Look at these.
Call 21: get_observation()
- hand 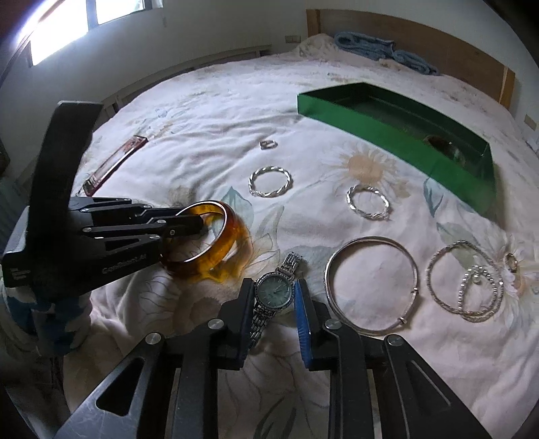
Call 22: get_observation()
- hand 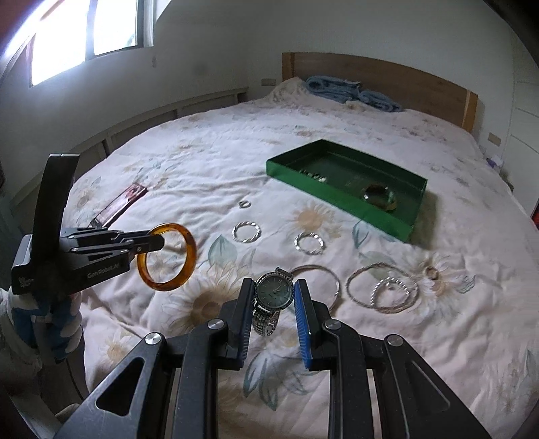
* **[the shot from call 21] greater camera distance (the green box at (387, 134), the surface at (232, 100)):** the surface at (232, 100)
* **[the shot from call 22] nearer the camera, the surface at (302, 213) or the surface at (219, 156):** the surface at (302, 213)
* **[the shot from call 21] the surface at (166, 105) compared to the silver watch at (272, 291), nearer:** the silver watch at (272, 291)
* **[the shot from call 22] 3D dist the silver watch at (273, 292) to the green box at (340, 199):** 25 cm
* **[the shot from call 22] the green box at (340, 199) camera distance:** 32 cm
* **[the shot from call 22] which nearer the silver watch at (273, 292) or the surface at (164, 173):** the silver watch at (273, 292)
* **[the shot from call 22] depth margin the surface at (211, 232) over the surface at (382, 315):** 11 cm
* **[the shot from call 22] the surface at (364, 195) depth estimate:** 35 cm
